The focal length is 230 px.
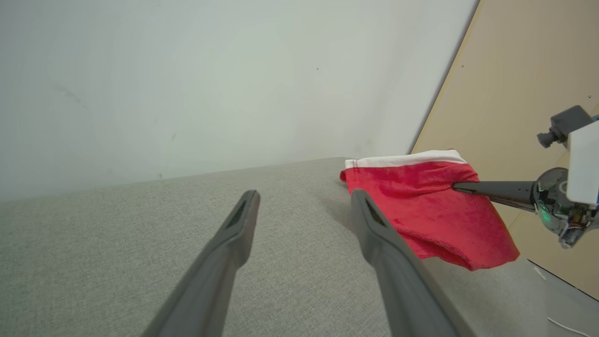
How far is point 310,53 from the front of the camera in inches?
25.53

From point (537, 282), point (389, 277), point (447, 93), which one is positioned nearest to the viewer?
point (389, 277)

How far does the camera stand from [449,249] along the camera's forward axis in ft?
0.798

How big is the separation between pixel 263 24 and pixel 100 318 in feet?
1.979

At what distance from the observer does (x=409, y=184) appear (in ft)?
0.983

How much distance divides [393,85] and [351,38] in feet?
1.194

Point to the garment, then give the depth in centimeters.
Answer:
[435,210], 27.3 centimeters

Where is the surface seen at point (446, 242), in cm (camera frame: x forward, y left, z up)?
(24.5, -15.9, -7.0)

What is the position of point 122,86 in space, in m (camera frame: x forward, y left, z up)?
(0.409, 0.330, 0.170)

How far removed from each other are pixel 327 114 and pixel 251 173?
47.9 cm

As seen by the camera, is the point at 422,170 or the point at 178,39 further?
the point at 178,39

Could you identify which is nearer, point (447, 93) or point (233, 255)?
point (233, 255)

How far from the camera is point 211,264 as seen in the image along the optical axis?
67mm

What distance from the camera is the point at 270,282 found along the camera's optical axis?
0.210 metres

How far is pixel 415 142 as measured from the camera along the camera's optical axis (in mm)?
1397

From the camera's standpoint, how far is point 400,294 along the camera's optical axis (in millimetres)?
64

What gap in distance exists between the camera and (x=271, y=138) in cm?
68.2

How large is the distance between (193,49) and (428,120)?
4.324 feet
